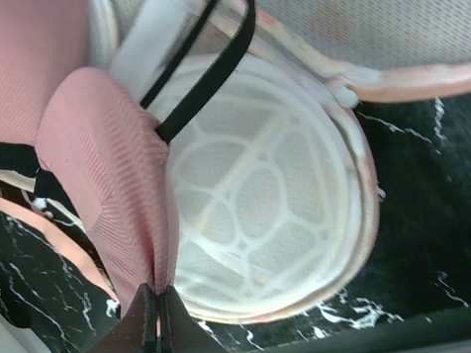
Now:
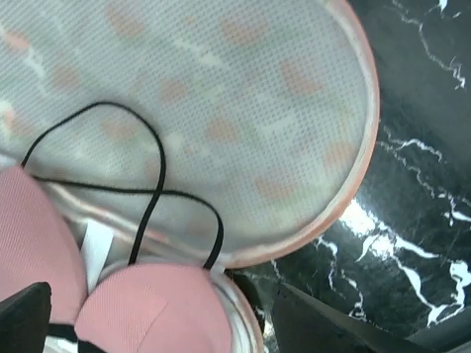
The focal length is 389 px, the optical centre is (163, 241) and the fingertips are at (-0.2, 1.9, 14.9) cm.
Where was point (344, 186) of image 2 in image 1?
out of view
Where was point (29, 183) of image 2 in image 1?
out of view
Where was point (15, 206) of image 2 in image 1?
out of view
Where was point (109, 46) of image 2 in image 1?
out of view
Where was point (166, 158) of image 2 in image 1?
out of view
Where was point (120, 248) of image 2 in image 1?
[206, 45]
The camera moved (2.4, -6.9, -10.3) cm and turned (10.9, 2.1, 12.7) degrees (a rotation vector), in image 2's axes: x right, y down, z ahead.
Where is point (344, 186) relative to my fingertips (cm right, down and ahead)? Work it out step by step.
Match in image 1: out of view, so can't triangulate
Depth ~ 25.3 cm
Right of the camera = (x - centre x) * depth / focal length = (344 - 163) * 25.3 / 389 = 11.8 cm
Down from the camera = (y - centre y) * depth / focal length = (186 - 241) * 25.3 / 389 = -3.6 cm
From the fingertips = (right, down, depth) - fingertips = (11.8, -3.6, 25.3) - (-0.2, 1.9, 14.9) = (12.0, -5.5, 10.4) cm
Between the fingers? no
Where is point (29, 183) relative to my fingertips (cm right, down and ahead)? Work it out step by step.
Match in image 1: out of view, so can't triangulate
Depth ~ 28.7 cm
Right of the camera = (x - centre x) * depth / focal length = (29 - 163) * 28.7 / 389 = -9.9 cm
Down from the camera = (y - centre y) * depth / focal length = (183 - 241) * 28.7 / 389 = -4.3 cm
From the fingertips = (right, down, depth) - fingertips = (-9.9, -4.3, 28.7) - (-0.2, 1.9, 14.9) = (-9.7, -6.2, 13.8) cm
Between the fingers? no
